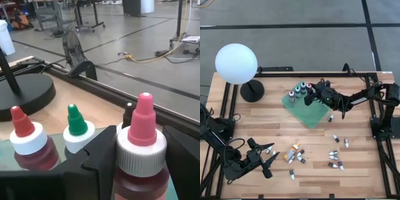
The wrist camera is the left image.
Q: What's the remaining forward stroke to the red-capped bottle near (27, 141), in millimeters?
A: About 31 mm.
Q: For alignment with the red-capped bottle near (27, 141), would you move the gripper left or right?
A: Left.
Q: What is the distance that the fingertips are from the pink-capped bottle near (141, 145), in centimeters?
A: About 2.0 cm.
